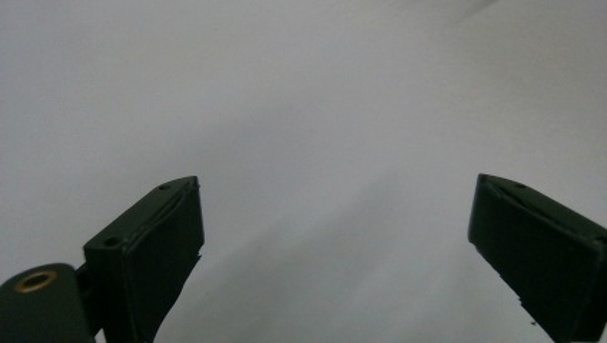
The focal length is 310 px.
1. I want to know how far the point at 378,287 is from the camera. (in meters)
0.124 m.
2. please estimate depth for the point at 192,95
(in meters)
0.177 m.
3. What's the camera depth reading for the point at 56,79? (in meters)
0.181 m.
4. What's the z-distance of the point at 334,266 from the camera? (in meters)
0.128 m.
5. Measure how far the point at 192,95 and the point at 530,105 are from each other. (in meters)
0.197 m.
6. Which object lies further away from the lens, the point at 185,303 or the point at 530,105?
The point at 530,105.
7. distance the point at 334,266 and the point at 56,79
(in meters)
0.191 m.
8. Tell me how far into the scene the point at 172,109 sits, measured from the camera. (in meters)
0.171 m.
